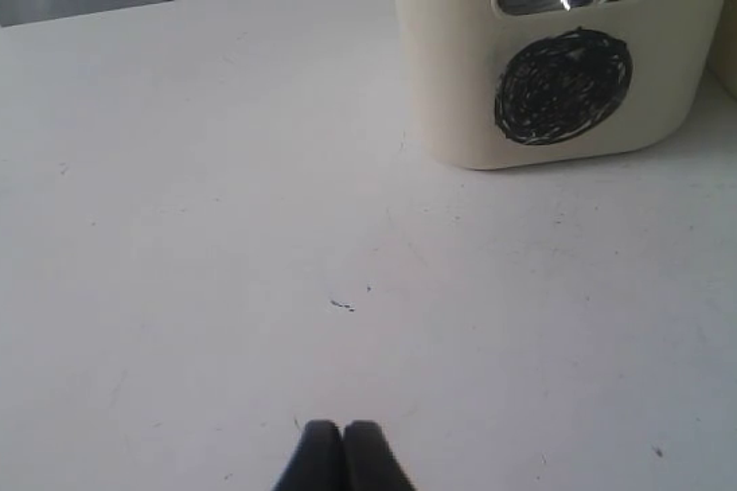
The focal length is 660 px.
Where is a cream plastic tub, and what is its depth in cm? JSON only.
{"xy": [515, 90], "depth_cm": 33.0}
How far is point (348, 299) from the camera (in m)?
0.32
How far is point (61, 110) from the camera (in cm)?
51.9
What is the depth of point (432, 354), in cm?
29.0
